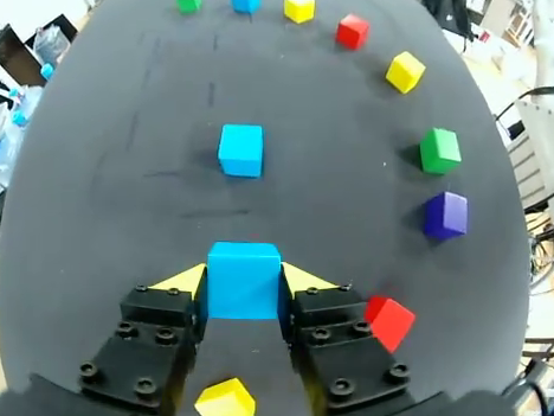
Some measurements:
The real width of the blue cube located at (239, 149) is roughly 3.2 cm.
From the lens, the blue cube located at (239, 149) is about 18.2 cm away.
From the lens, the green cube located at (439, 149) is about 16.5 cm away.
